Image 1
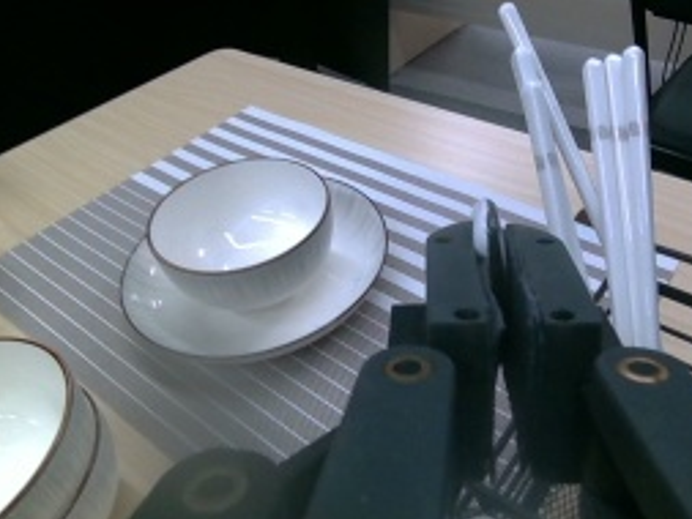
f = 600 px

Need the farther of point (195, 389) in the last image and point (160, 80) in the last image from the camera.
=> Point (160, 80) in the last image
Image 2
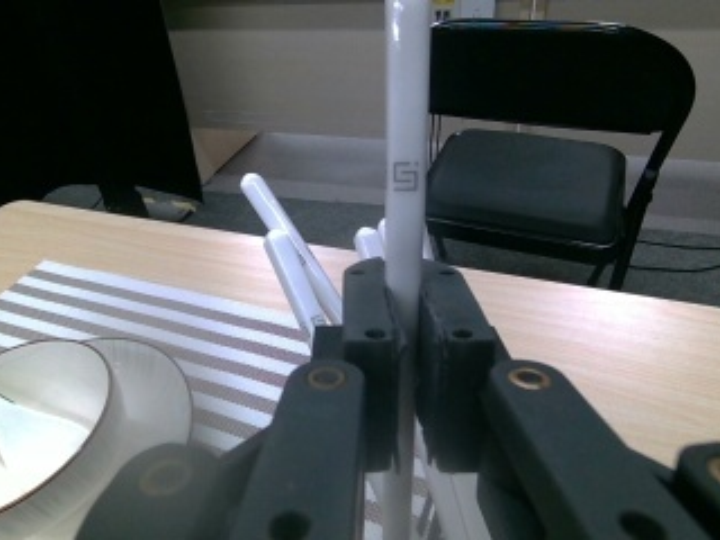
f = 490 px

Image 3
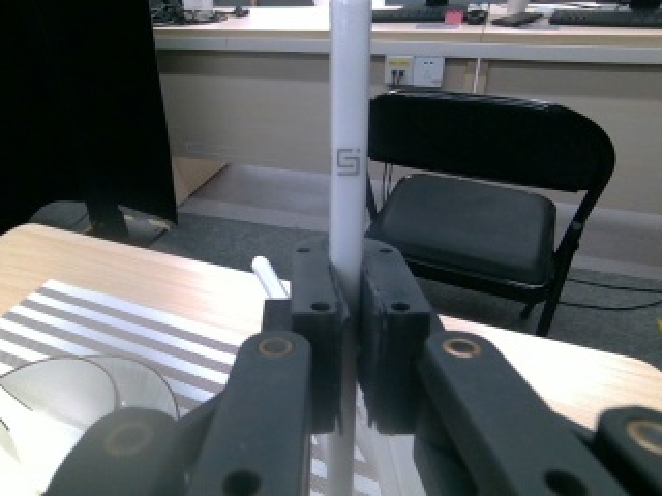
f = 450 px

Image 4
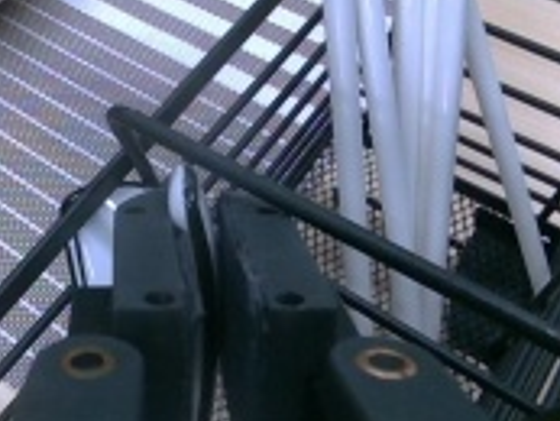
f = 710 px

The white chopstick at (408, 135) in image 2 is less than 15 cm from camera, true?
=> Yes
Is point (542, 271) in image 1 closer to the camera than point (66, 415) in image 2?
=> Yes
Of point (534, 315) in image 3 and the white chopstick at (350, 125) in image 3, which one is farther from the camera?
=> Point (534, 315) in image 3
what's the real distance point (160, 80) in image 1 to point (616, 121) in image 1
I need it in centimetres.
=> 62.4 cm
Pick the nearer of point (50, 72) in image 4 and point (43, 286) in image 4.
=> Point (43, 286) in image 4
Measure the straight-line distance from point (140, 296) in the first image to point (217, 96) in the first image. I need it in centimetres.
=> 32.5 cm
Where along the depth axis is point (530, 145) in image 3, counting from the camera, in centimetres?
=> 74.4 cm
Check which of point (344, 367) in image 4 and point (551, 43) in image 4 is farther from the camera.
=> Point (551, 43) in image 4
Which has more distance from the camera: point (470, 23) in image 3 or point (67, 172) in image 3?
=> Point (67, 172) in image 3
